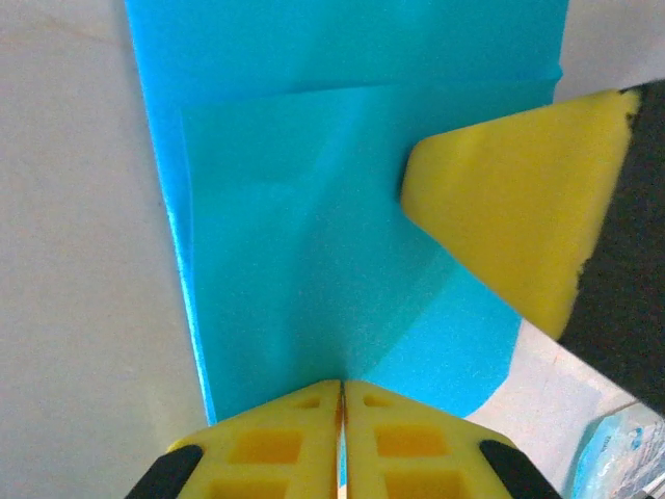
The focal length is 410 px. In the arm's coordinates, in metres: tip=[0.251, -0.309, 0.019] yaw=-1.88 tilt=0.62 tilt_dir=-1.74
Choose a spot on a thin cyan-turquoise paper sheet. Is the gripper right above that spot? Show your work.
Thin cyan-turquoise paper sheet: at (204, 52)
Going straight down, the gripper lands at: (336, 397)
Error right in the image ≈ -0.022 m
Error up in the image ≈ 0.072 m
Image right, in the arm's axes = (cos(yaw), sin(yaw)) = (cos(-1.88), sin(-1.88)) = (-0.304, -0.953)
Image up, in the arm's axes = (-sin(yaw), cos(yaw)) = (0.953, -0.304)
Move = error right × image right + error up × image up = -0.022 × (-0.304, -0.953) + 0.072 × (0.953, -0.304) = (0.075, -0.001) m
Target = tip + move = (0.251, -0.309) + (0.075, -0.001) = (0.326, -0.310) m
Length of the move = √(0.075² + (-0.001)²) = 0.075 m
Lined up (within 0.02 m)? 0.075 ≥ 0.02, so no
